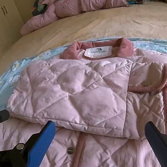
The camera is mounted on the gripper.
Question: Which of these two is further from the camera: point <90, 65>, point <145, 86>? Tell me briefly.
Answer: I think point <90, 65>.

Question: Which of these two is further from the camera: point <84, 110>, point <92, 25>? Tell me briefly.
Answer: I think point <92, 25>.

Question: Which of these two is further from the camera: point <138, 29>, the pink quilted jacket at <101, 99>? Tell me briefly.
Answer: I think point <138, 29>.

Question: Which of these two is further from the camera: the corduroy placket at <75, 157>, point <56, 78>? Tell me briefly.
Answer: I think point <56, 78>.

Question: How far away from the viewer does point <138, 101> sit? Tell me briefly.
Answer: Point <138, 101> sits about 16.8 cm away.

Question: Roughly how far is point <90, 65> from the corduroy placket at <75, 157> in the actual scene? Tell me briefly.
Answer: It's about 18.3 cm.

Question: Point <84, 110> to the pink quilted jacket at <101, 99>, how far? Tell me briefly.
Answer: That's roughly 3.3 cm.

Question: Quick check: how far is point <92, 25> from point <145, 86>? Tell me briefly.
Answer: About 62.2 cm, straight-line.

